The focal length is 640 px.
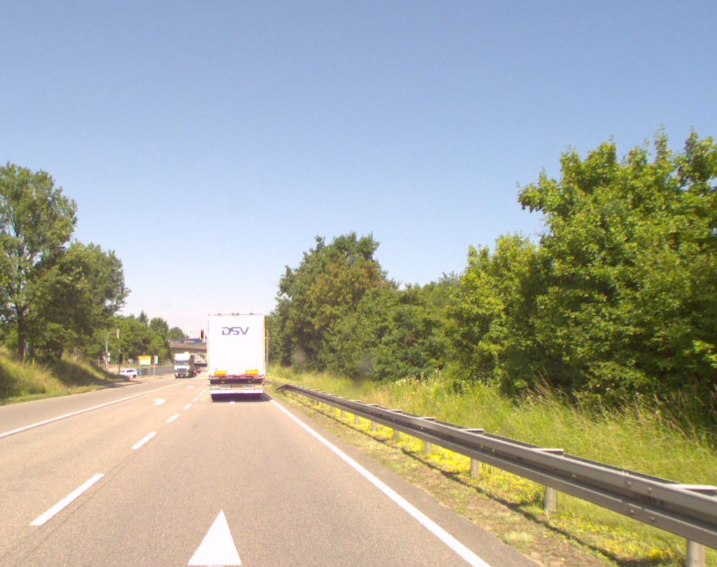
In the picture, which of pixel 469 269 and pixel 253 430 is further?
pixel 469 269

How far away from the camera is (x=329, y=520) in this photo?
20.3 feet

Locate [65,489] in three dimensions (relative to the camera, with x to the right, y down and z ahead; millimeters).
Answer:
(-3684, 2522, 7214)

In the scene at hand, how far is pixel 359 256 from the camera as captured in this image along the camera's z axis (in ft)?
189

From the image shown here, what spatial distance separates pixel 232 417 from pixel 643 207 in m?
11.8

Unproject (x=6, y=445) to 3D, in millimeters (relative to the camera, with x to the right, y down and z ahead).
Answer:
(-7103, 3169, 11466)

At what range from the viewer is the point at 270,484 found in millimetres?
7967

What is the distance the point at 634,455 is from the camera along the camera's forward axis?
30.5ft

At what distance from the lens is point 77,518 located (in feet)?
18.9

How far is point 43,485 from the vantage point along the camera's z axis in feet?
24.5

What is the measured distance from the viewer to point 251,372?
1081 inches

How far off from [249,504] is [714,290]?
8141 mm

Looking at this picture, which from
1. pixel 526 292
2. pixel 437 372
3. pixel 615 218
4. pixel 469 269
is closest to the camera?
pixel 615 218

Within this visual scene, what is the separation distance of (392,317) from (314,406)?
28.3 ft

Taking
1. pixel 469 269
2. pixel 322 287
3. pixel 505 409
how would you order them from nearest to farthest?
pixel 505 409, pixel 469 269, pixel 322 287

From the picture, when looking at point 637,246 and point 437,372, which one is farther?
point 437,372

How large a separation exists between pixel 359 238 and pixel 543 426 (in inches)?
1695

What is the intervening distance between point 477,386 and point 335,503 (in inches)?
484

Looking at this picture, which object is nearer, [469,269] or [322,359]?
[469,269]

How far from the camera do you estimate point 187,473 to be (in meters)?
8.68

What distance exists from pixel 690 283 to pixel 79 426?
13.6 meters

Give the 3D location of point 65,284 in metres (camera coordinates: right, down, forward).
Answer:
(-21.31, -0.09, 43.27)

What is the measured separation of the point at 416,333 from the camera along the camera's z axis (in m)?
28.6
